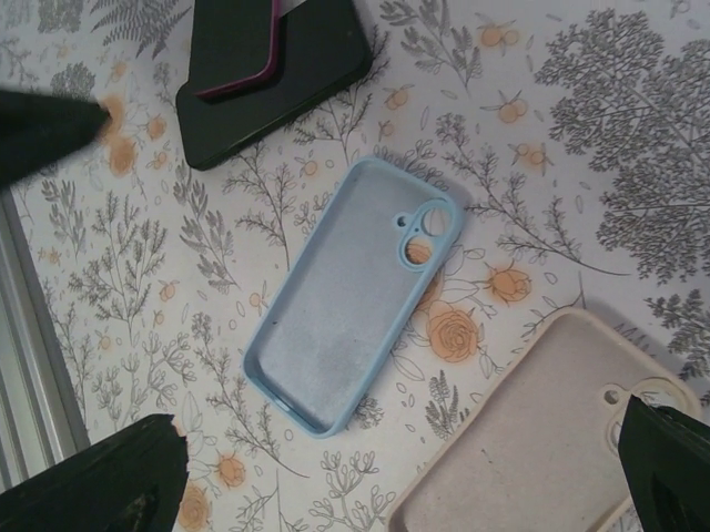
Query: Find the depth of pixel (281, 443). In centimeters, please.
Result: Approx. 28.6 cm
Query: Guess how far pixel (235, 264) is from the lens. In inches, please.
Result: Approx. 12.6 in
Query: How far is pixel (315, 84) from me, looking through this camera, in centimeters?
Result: Approx. 29.9 cm
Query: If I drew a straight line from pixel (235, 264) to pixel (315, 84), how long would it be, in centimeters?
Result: Approx. 12.5 cm
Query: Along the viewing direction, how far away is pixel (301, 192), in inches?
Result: Approx. 11.9 in
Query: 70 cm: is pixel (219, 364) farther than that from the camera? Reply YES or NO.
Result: NO
